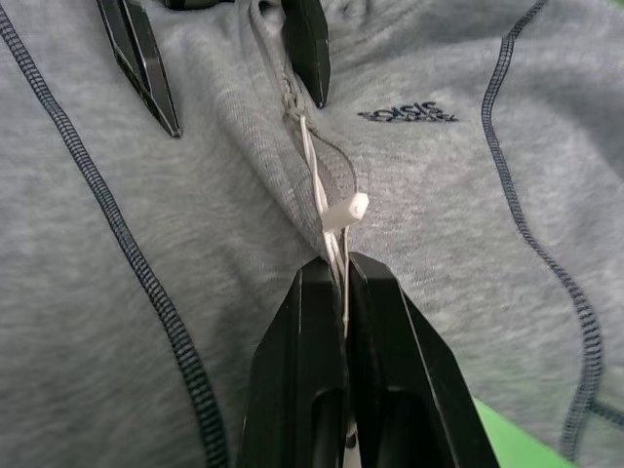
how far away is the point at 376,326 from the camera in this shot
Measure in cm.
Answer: about 6.8 centimetres
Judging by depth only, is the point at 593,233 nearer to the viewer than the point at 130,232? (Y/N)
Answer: N
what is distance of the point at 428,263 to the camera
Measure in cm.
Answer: about 11.5 centimetres
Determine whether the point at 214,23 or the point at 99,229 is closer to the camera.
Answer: the point at 99,229
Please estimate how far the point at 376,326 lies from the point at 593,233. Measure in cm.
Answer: about 11.4 centimetres
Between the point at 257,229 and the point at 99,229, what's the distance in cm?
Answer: about 4.6 centimetres
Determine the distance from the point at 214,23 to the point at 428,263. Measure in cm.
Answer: about 13.7 centimetres
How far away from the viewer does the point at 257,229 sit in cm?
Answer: about 11.3 centimetres
